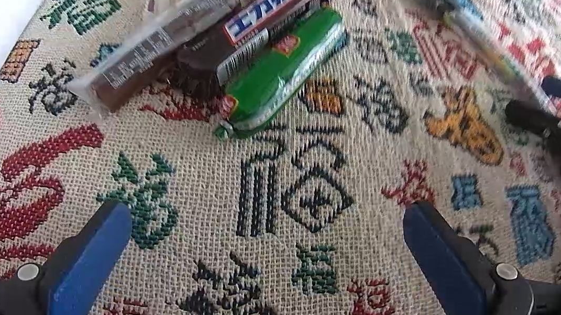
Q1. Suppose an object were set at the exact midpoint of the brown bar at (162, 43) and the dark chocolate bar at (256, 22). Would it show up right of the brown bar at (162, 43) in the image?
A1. Yes

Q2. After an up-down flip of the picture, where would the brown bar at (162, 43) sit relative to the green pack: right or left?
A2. Left

